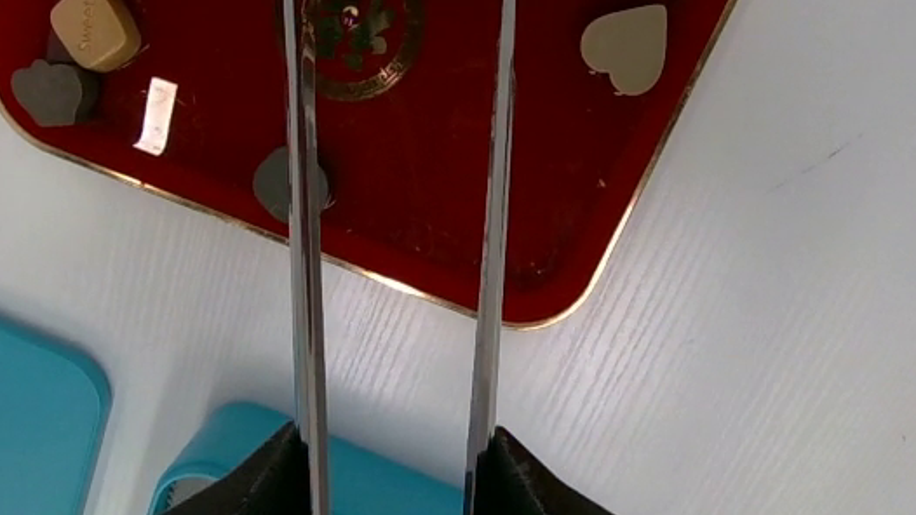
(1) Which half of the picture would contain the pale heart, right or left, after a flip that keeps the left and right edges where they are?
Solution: Right.
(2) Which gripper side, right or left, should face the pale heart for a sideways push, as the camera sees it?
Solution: Right.
